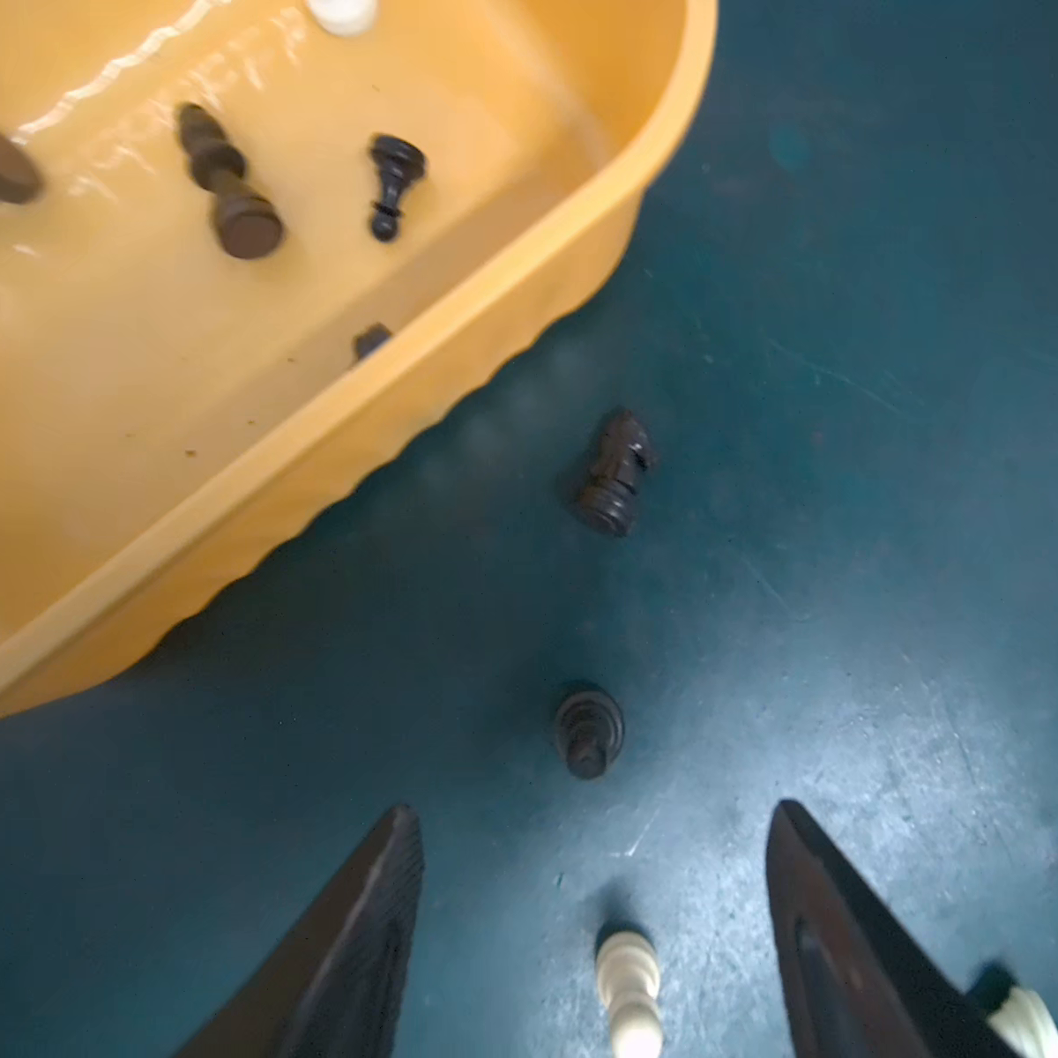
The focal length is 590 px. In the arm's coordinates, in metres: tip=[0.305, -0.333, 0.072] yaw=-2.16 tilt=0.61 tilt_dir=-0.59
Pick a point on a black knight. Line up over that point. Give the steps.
Black knight: pixel (613, 473)
Going straight down, the gripper lands at: (590, 767)
Error right in the image ≈ 0.006 m
Error up in the image ≈ 0.069 m
Image right, in the arm's axes = (cos(yaw), sin(yaw)) = (cos(-2.16), sin(-2.16)) = (-0.556, -0.831)
Image up, in the arm's axes = (-sin(yaw), cos(yaw)) = (0.831, -0.556)
Move = error right × image right + error up × image up = 0.006 × (-0.556, -0.831) + 0.069 × (0.831, -0.556) = (0.054, -0.043) m
Goal = tip + move = (0.305, -0.333) + (0.054, -0.043) = (0.359, -0.376) m
Distance to move = √(0.054² + (-0.043)²) = 0.069 m
Lined up before the move (within 0.02 m)? 0.069 ≥ 0.02, so no
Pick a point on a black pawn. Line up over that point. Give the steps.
Black pawn: pixel (586, 733)
Going straight down, the gripper lands at: (590, 767)
Error right in the image ≈ -0.001 m
Error up in the image ≈ 0.008 m
Image right, in the arm's axes = (cos(yaw), sin(yaw)) = (cos(-2.16), sin(-2.16)) = (-0.556, -0.831)
Image up, in the arm's axes = (-sin(yaw), cos(yaw)) = (0.831, -0.556)
Move = error right × image right + error up × image up = -0.001 × (-0.556, -0.831) + 0.008 × (0.831, -0.556) = (0.007, -0.004) m
Goal = tip + move = (0.305, -0.333) + (0.007, -0.004) = (0.312, -0.337) m
Distance to move = √(0.007² + (-0.004)²) = 0.008 m
Lined up before the move (within 0.02 m)? 0.008 < 0.02, so yes
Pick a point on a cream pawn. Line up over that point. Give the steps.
Cream pawn: pixel (630, 998)
Going straight down, the gripper lands at: (590, 767)
Error right in the image ≈ 0.009 m
Error up in the image ≈ -0.044 m
Image right, in the arm's axes = (cos(yaw), sin(yaw)) = (cos(-2.16), sin(-2.16)) = (-0.556, -0.831)
Image up, in the arm's axes = (-sin(yaw), cos(yaw)) = (0.831, -0.556)
Move = error right × image right + error up × image up = 0.009 × (-0.556, -0.831) + (-0.044) × (0.831, -0.556) = (-0.042, 0.017) m
Goal = tip + move = (0.305, -0.333) + (-0.042, 0.017) = (0.263, -0.316) m
Distance to move = √((-0.042)² + 0.017²) = 0.045 m
Lined up before the move (within 0.02 m)? 0.045 ≥ 0.02, so no
